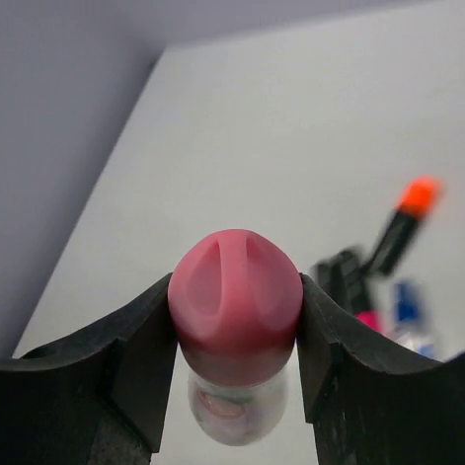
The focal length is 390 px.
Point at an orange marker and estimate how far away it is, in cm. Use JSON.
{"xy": [418, 199], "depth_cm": 37.7}
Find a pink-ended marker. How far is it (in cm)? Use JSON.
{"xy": [236, 288], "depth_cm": 11.5}
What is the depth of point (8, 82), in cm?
65.4
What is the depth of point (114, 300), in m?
0.583
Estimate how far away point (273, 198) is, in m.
0.493
